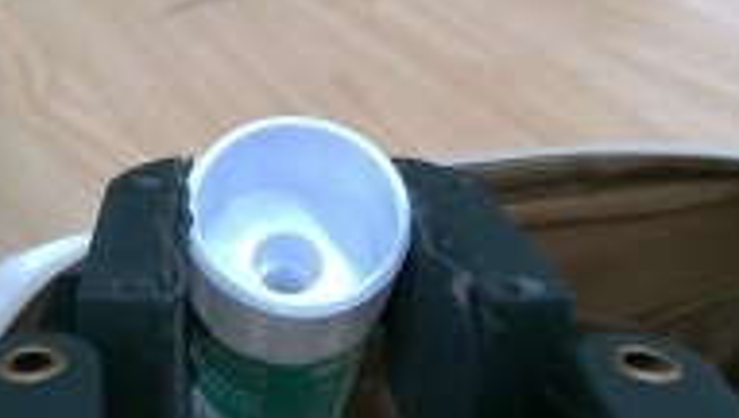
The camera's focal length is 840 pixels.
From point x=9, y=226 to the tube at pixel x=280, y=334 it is 24.6 cm.
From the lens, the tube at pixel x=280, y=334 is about 9.2 cm away.
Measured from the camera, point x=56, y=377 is 6.5 cm away.
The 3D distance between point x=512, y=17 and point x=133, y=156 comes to 19.3 cm.
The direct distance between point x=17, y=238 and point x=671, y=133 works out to 26.2 cm.
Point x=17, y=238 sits 30.0 cm from the camera.
